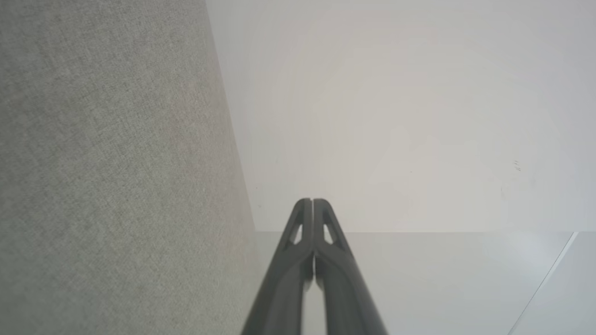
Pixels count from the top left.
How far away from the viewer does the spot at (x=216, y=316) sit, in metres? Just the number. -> 0.333
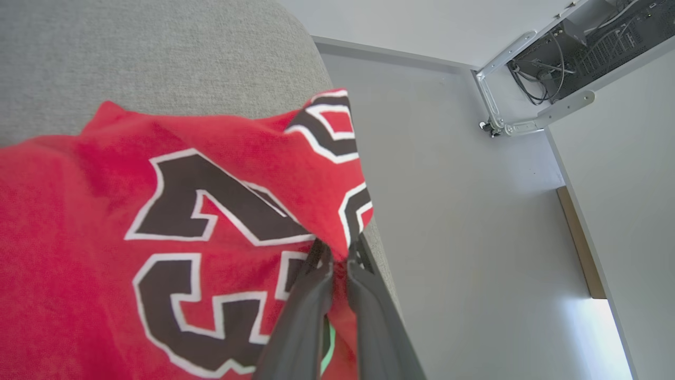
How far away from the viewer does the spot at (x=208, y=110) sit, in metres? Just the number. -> 0.196
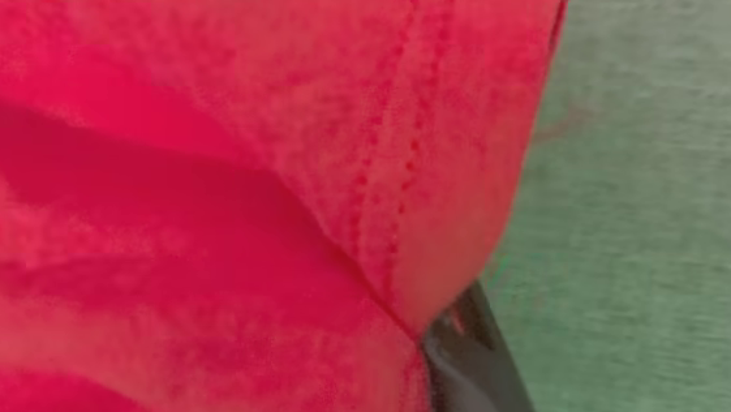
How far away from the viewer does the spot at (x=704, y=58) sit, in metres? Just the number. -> 0.098
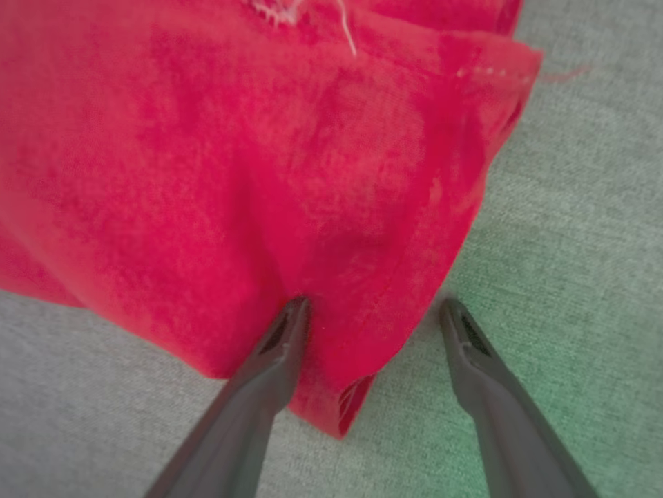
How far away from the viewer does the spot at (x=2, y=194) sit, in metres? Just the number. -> 0.115
